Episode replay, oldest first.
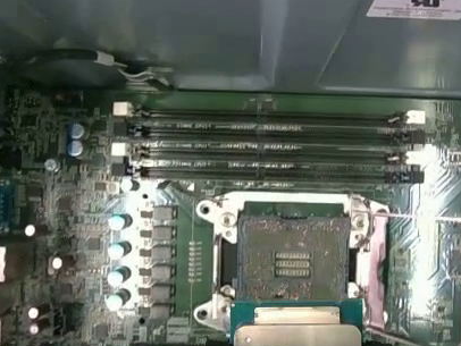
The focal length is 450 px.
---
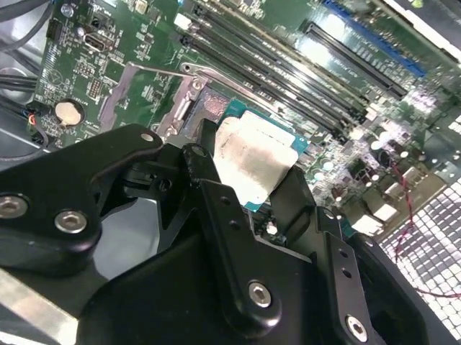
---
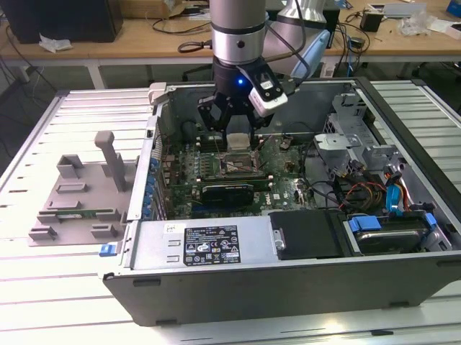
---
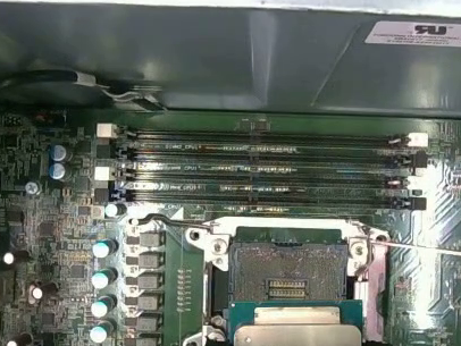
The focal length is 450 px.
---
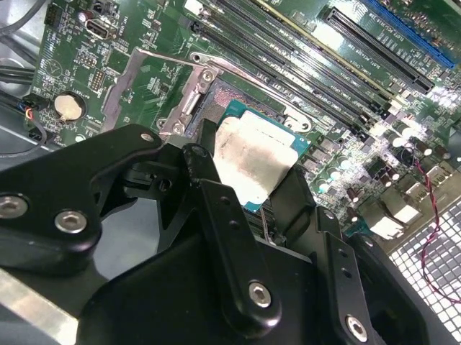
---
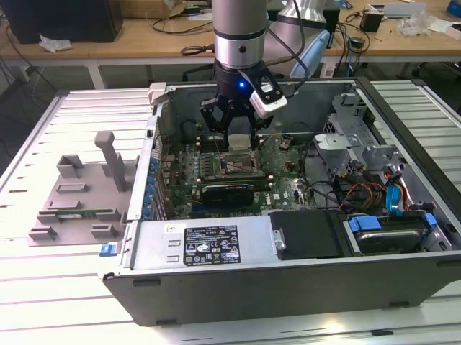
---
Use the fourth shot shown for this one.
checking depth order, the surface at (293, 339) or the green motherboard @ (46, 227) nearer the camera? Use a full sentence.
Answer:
Between the surface at (293, 339) and the green motherboard @ (46, 227), the lens is nearest to the surface at (293, 339).
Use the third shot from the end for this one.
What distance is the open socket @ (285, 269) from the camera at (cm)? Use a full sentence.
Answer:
Relative to the camera, the open socket @ (285, 269) sits at a depth of 22.3 cm.
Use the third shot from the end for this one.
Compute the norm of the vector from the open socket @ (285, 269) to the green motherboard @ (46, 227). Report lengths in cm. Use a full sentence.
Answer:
The distance from the open socket @ (285, 269) to the green motherboard @ (46, 227) is 12.3 cm.
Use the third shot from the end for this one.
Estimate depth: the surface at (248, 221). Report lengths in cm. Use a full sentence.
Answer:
The estimated depth of the surface at (248, 221) from the camera is 22.8 cm.
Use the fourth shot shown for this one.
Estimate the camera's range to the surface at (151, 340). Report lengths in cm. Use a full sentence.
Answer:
The camera sees the surface at (151, 340) at a depth of 22.3 cm.
